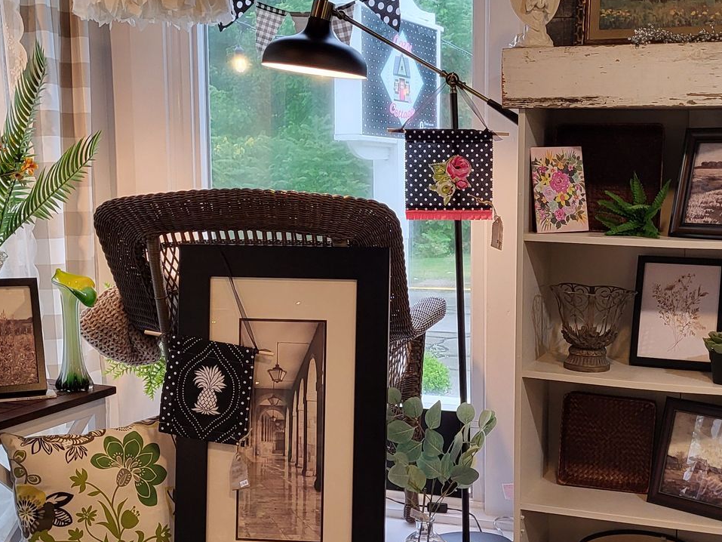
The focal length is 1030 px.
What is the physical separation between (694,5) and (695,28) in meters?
0.05

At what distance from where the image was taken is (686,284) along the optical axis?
2.13 meters

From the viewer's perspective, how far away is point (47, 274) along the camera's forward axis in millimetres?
2934

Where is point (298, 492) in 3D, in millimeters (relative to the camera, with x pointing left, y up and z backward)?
(123, -440, -2036)

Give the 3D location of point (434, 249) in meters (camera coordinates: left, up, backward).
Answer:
(-0.21, 0.06, -2.90)

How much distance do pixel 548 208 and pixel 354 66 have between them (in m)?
0.53

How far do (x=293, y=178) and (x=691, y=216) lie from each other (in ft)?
4.46

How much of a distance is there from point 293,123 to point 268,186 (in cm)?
20

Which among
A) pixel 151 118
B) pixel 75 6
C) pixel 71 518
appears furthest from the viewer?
pixel 151 118

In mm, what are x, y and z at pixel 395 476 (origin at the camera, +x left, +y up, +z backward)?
(-71, -419, -2078)

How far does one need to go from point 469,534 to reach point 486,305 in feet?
2.06

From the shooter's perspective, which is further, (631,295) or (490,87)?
(490,87)

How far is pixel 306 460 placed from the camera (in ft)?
6.68

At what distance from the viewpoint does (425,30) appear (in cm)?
280

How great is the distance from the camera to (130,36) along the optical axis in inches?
125

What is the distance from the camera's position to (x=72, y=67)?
303 cm

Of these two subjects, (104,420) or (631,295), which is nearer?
(631,295)

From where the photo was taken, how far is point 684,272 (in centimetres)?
214

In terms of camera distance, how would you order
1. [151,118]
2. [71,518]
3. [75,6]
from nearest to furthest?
[71,518] → [75,6] → [151,118]

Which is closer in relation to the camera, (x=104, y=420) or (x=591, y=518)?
(x=591, y=518)

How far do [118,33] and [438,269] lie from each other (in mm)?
1224

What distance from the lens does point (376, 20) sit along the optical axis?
9.29 ft

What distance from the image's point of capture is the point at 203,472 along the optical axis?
2063mm
